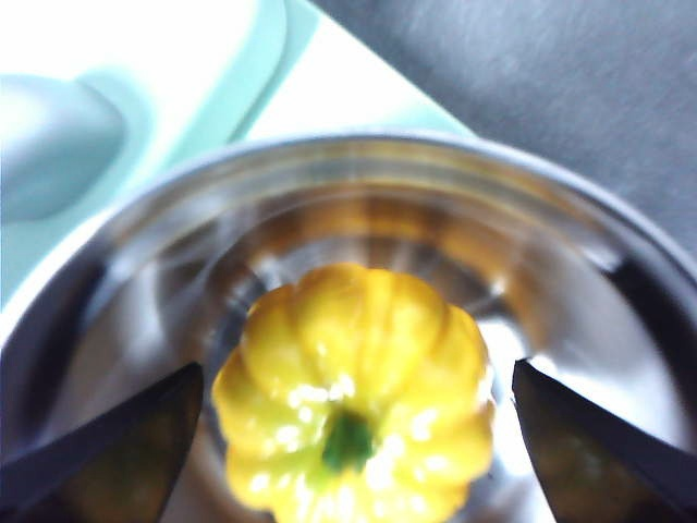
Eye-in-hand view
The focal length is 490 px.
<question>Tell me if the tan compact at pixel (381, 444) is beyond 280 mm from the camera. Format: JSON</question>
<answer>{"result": null}</answer>
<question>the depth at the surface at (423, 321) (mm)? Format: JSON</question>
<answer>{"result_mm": 117}</answer>
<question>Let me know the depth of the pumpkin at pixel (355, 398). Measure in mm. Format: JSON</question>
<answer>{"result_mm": 113}</answer>
